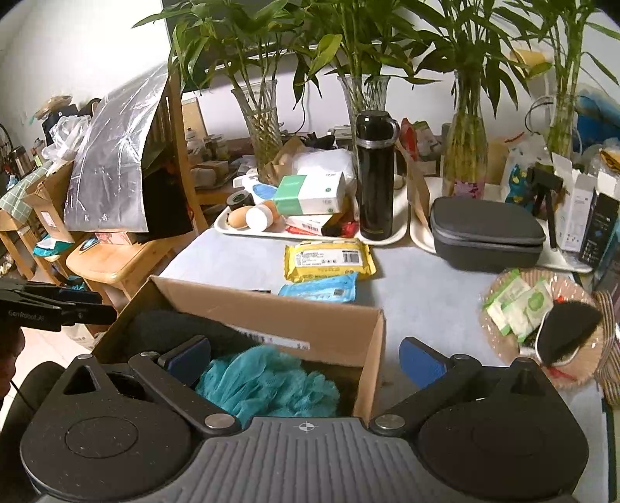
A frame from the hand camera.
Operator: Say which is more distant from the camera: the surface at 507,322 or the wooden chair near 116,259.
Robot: That would be the wooden chair near 116,259.
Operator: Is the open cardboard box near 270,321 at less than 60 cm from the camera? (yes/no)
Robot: Yes
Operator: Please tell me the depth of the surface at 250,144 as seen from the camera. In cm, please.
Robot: Estimated at 120.1 cm.
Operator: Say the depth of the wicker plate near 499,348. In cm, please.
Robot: The wicker plate near 499,348 sits about 32.8 cm away.
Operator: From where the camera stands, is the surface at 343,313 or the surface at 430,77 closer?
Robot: That would be the surface at 343,313.
